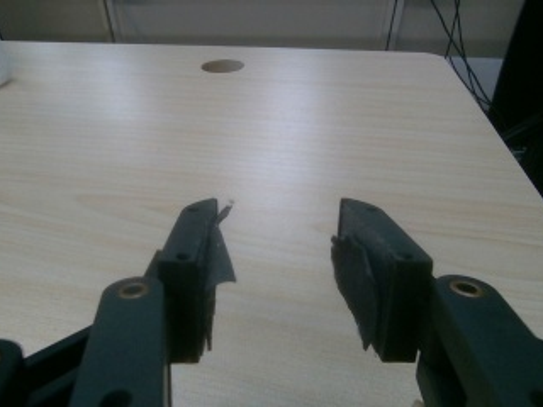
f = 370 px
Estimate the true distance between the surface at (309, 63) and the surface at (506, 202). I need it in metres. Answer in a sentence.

The surface at (309, 63) and the surface at (506, 202) sit about 0.292 metres from each other.

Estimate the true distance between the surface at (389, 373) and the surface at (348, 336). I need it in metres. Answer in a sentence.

The surface at (389, 373) and the surface at (348, 336) sit about 0.020 metres from each other.

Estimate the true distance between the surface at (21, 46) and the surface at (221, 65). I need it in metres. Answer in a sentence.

The surface at (21, 46) and the surface at (221, 65) sit about 0.305 metres from each other.

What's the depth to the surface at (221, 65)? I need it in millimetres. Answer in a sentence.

The z-distance from the camera to the surface at (221, 65) is 444 millimetres.

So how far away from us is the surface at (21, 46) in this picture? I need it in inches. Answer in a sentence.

The camera sees the surface at (21, 46) at a depth of 19.6 inches.

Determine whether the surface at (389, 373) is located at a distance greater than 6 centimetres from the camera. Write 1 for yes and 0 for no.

1

